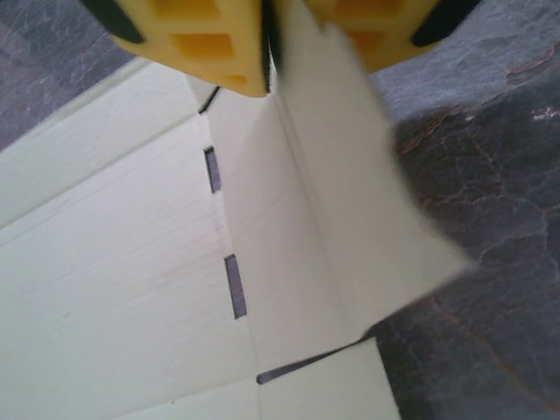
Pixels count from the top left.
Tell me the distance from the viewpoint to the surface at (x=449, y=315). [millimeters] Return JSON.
{"estimate_mm": 82}
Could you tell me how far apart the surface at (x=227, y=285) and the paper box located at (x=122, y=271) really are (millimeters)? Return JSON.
{"estimate_mm": 51}
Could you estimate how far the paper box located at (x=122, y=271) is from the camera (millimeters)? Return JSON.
{"estimate_mm": 134}
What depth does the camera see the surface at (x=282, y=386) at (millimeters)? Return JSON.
{"estimate_mm": 94}
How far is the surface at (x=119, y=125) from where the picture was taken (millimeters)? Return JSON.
{"estimate_mm": 167}
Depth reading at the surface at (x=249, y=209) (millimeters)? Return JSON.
{"estimate_mm": 116}
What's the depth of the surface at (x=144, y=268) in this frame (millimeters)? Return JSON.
{"estimate_mm": 129}
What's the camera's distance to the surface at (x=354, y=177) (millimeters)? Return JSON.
{"estimate_mm": 102}
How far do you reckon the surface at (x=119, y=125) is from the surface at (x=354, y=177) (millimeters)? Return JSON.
{"estimate_mm": 124}
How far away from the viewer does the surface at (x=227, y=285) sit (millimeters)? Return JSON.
{"estimate_mm": 110}
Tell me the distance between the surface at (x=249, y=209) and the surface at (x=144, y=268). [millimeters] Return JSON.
{"estimate_mm": 48}
